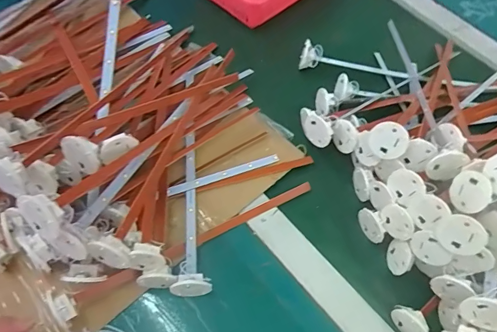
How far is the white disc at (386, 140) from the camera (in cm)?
37.0
